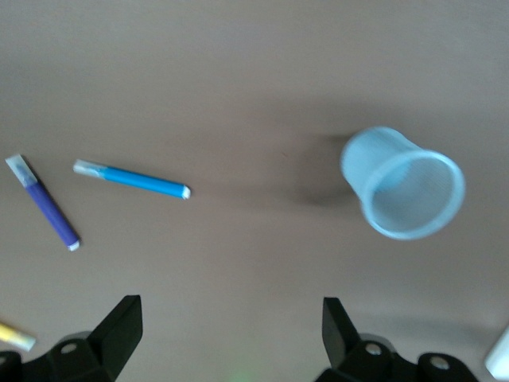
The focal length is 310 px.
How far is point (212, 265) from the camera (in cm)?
43.1
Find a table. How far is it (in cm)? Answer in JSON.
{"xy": [231, 335], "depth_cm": 49.4}
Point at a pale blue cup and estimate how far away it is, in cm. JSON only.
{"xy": [406, 185], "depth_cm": 35.7}
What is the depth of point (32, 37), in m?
0.30
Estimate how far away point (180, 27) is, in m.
0.30
